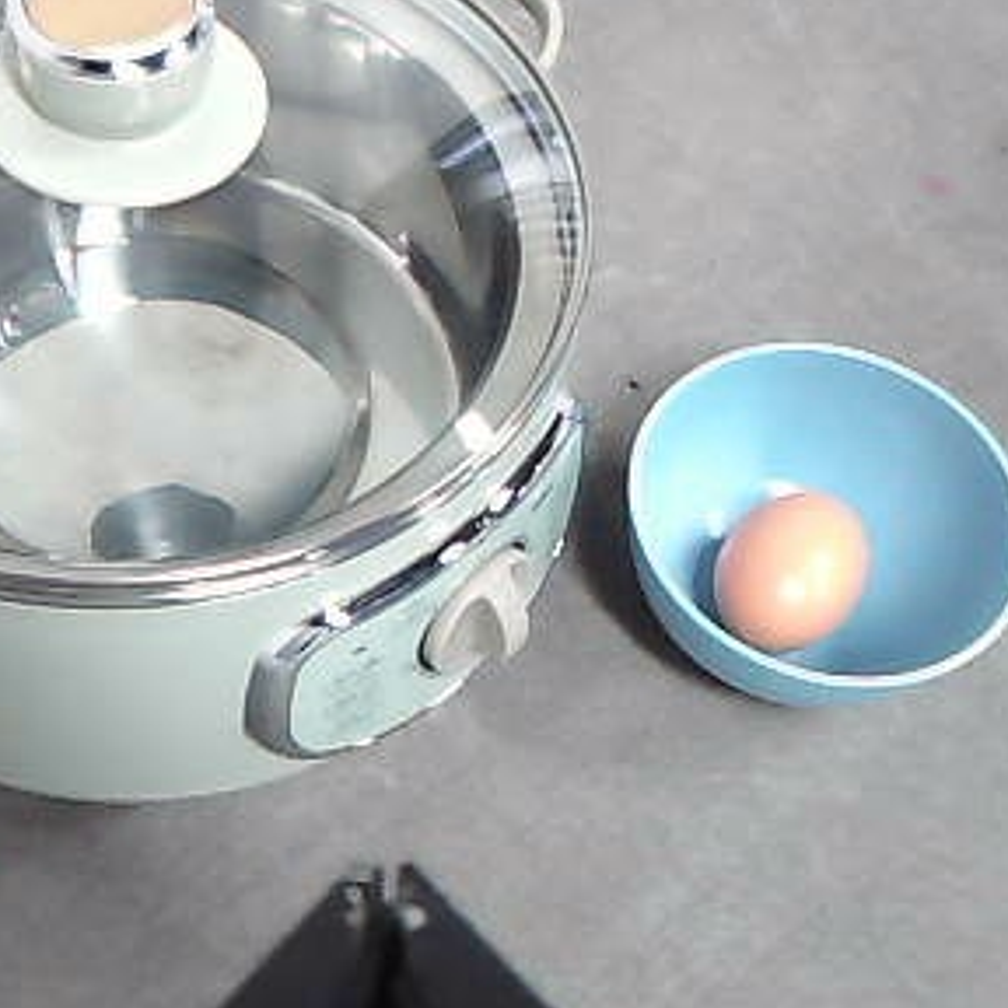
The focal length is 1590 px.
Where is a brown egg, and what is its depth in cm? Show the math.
Position in the image: (792, 568)
Opposite edges: (753, 647), (830, 493)
Span in the image = √((830 - 753)² + (647 - 493)²) = 172 px
True span ≈ 5.4 cm
Depth = focal length · true span / span in the image = 1590 · 5.4 / 172 = 49.9 cm
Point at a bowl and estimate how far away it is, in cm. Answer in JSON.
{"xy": [957, 477], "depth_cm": 48.6}
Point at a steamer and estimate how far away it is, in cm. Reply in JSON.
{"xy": [117, 355], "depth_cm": 50.9}
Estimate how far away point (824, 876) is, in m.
0.475
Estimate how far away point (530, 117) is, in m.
0.440
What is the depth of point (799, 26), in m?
0.651
